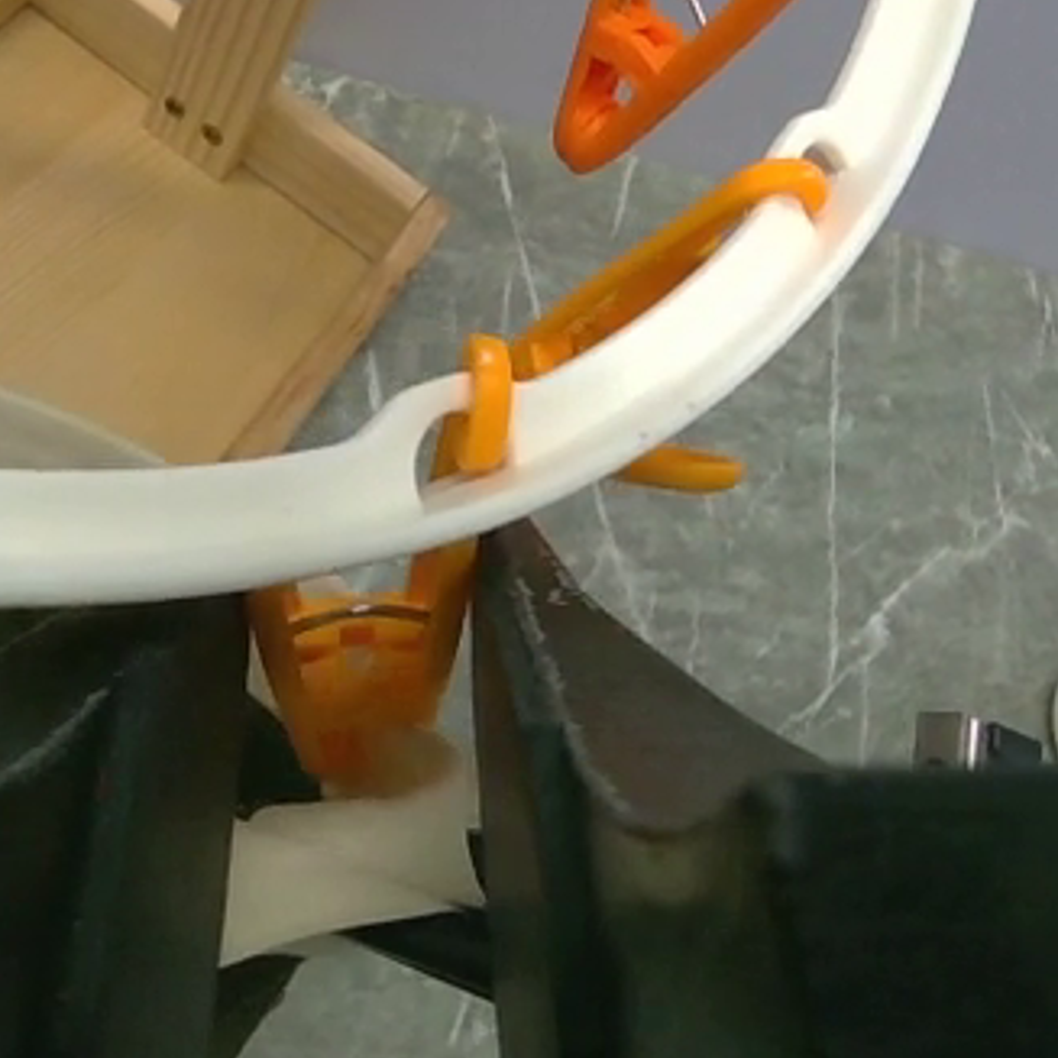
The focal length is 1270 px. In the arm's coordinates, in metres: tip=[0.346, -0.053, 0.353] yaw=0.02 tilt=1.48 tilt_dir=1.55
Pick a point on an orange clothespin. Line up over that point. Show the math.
Orange clothespin: at (360, 645)
Going straight down, the gripper lands at: (369, 517)
Offset right in the picture: about -0.003 m
Offset up in the picture: about -0.019 m
Picture right, in the arm's axes = (cos(yaw), sin(yaw)) = (cos(0.02), sin(0.02)) = (1.000, 0.020)
Picture up, in the arm's axes = (-sin(yaw), cos(yaw)) = (-0.020, 1.000)
Move = offset right * picture right + offset up * picture up = -0.003 * (1.000, 0.020) + (-0.019) * (-0.020, 1.000) = (-0.003, -0.019) m
Goal = tip + move = (0.346, -0.053) + (-0.003, -0.019) = (0.343, -0.072) m
Length of the move = sqrt((-0.003)^2 + (-0.019)^2) = 0.019 m
Lined up already (within 0.02 m)? 0.019 < 0.02, so yes
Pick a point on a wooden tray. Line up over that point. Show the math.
Wooden tray: at (85, 215)
Going straight down, the gripper lands at: (369, 517)
Offset right in the picture: about -0.015 m
Offset up in the picture: about 0.293 m
Picture right, in the arm's axes = (cos(yaw), sin(yaw)) = (cos(0.02), sin(0.02)) = (1.000, 0.020)
Picture up, in the arm's axes = (-sin(yaw), cos(yaw)) = (-0.020, 1.000)
Move = offset right * picture right + offset up * picture up = -0.015 * (1.000, 0.020) + 0.293 * (-0.020, 1.000) = (-0.021, 0.293) m
Goal = tip + move = (0.346, -0.053) + (-0.021, 0.293) = (0.325, 0.240) m
Length of the move = sqrt((-0.021)^2 + 0.293^2) = 0.294 m
Lined up already (within 0.02 m)? 0.294 >= 0.02, so no
